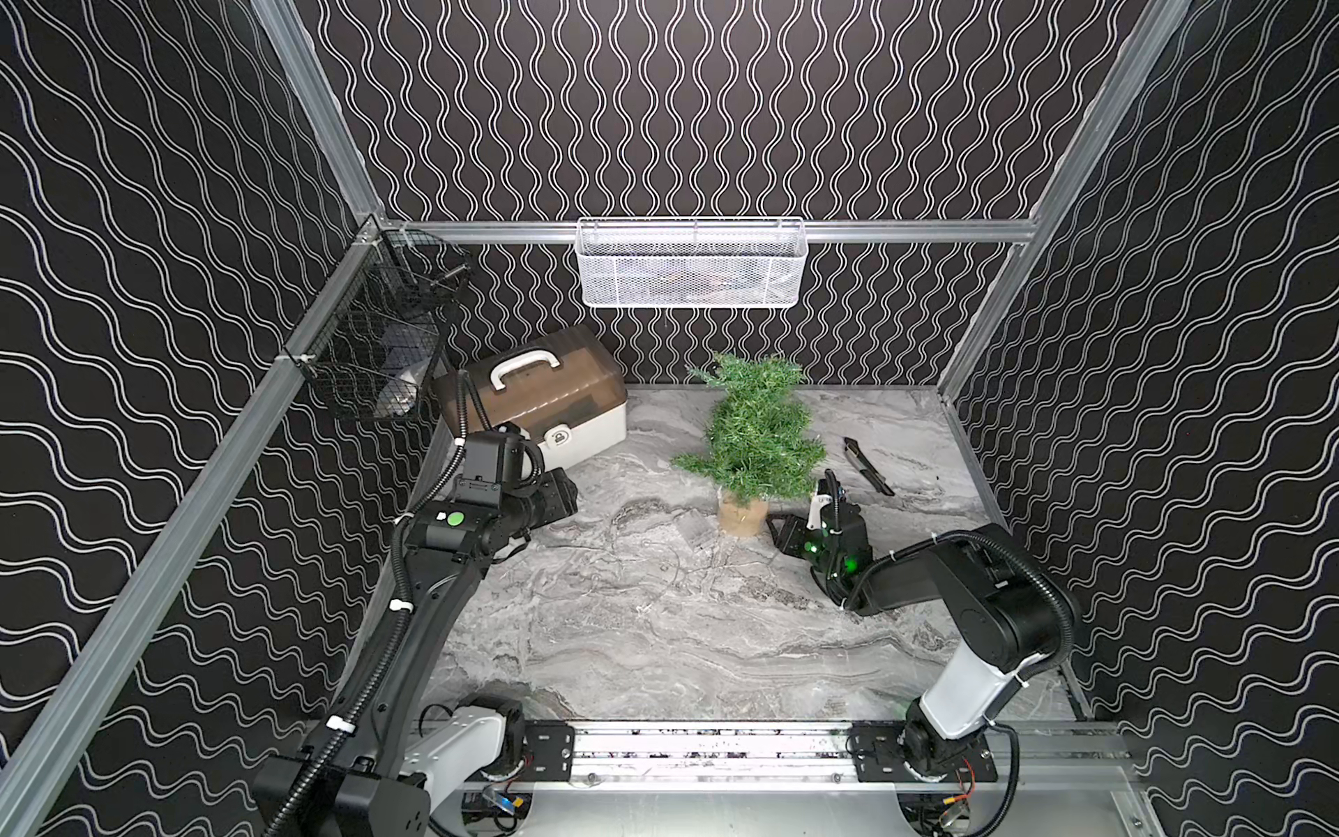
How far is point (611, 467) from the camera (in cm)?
108.8
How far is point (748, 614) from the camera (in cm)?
89.4
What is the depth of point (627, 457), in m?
1.099
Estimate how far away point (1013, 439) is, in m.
1.025
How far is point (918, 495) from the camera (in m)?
1.046
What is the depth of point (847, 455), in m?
1.095
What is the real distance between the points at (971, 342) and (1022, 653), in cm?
83.5
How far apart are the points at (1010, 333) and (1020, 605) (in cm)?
76.6
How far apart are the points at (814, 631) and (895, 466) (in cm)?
41.1
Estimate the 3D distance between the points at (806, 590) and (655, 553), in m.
0.277
